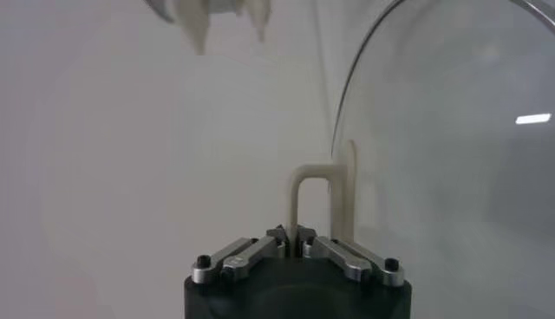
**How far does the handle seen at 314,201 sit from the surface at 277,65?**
Straight line: 27.9 cm.

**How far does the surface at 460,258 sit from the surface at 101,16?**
Straight line: 67.0 cm.

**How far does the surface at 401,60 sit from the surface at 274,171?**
Straight line: 34.5 cm.

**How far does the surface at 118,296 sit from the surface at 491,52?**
Straight line: 71.2 cm.

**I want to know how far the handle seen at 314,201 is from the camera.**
The handle seen at 314,201 sits about 57.5 cm away.

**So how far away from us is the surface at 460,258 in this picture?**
Around 22.4 cm.

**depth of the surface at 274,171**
About 57.0 cm from the camera.

